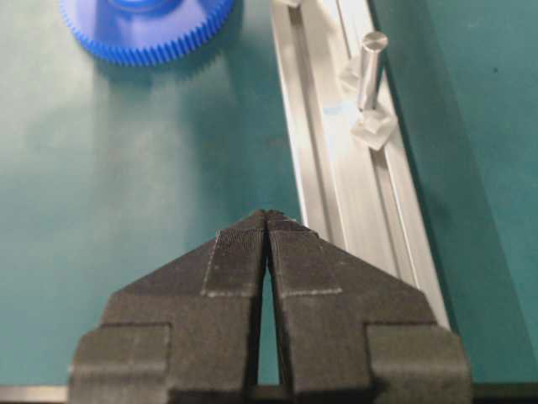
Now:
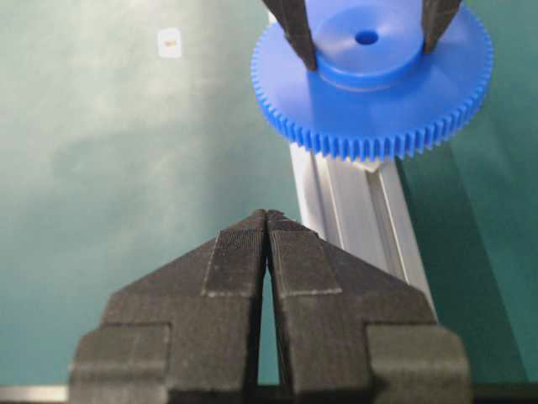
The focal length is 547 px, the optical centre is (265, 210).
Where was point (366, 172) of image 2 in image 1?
[370, 151]
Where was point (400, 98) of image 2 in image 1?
moved
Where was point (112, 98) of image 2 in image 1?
[90, 61]
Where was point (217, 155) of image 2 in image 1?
[207, 127]
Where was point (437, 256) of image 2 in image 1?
[446, 243]
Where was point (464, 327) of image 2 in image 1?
[473, 322]
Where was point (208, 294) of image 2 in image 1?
on the gripper
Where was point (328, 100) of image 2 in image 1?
moved
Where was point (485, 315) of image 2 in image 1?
[495, 308]
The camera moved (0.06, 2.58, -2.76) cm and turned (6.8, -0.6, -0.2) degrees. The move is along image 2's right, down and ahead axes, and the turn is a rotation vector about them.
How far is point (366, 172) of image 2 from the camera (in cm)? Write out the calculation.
Match in image 1: (370, 151)
Lens distortion: small
With the camera's turn undone = (370, 151) rotated by (-6.8, 0.6, 0.2) degrees = (375, 216)
Shift in y = 216 - 172 = 44 px
Pixels from centre = 216 - 210 = 6 px
Depth = (focal length * move down - pixels from centre * move ahead) / shift = (547 * 2.58 - 6 * (-2.76)) / 44 = (1411.26 - (-16.56)) / 44 = 1427.82 / 44 = 32.5 cm
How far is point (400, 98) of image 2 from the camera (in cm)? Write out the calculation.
Match in image 1: it moved, so can't triangulate
Depth ≈ 23.2 cm
